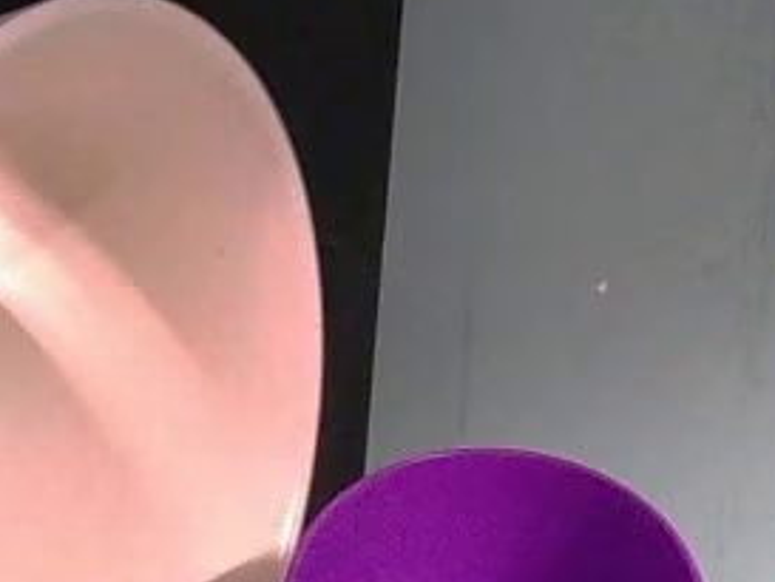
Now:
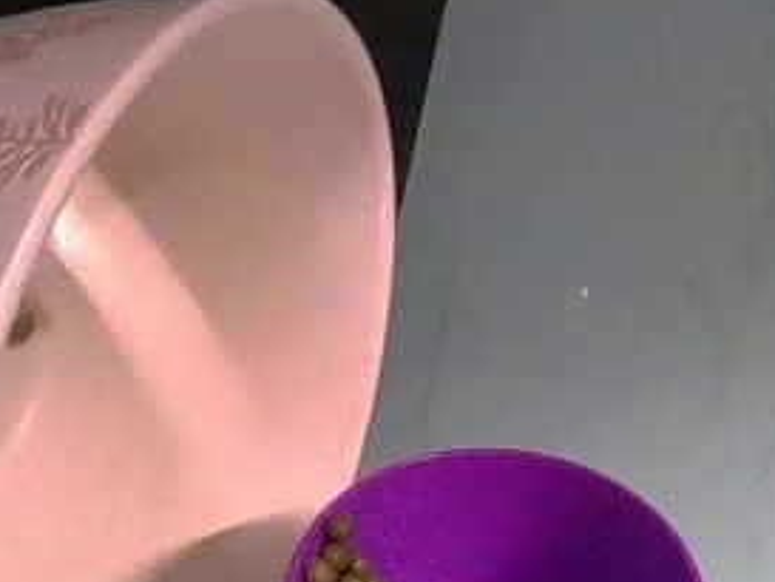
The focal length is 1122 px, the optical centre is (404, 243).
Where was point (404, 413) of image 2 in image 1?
[439, 424]
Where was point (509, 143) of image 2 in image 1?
[507, 150]
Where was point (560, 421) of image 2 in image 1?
[596, 419]
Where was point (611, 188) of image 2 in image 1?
[614, 180]
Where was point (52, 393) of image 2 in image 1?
[5, 432]
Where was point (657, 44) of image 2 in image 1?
[639, 30]
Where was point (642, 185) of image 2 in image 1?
[645, 173]
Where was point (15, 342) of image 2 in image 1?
out of view
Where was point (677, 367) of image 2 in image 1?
[705, 349]
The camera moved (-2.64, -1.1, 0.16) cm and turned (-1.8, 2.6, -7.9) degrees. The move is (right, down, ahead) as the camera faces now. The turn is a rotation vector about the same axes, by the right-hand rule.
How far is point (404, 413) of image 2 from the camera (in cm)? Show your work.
In image 1: (439, 424)
Lens distortion: small
Corrected for the turn = (439, 424) rotated by (1.8, -2.6, 7.9) degrees = (366, 388)
Parallax in x = 366 − 404 = -38 px
Pixels from centre = 366 − 404 = -38 px
Depth = (focal length × move right − pixels from centre × move ahead) / parallax = (1122 × (-2.64) − (-38) × 0.16) / (-38) = (-2962.08 − (-6.08)) / (-38) = -2956 / (-38) = 77.8 cm
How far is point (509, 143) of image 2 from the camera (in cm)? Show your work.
In image 1: (507, 150)
Lens distortion: small
Corrected for the turn = (507, 150) rotated by (1.8, -2.6, 7.9) degrees = (470, 126)
Parallax in x = 470 − 509 = -39 px
Pixels from centre = 470 − 404 = 66 px
Depth = (focal length × move right − pixels from centre × move ahead) / parallax = (1122 × (-2.64) − 66 × 0.16) / (-39) = (-2962.08 − 10.56) / (-39) = -2972.64 / (-39) = 76.2 cm
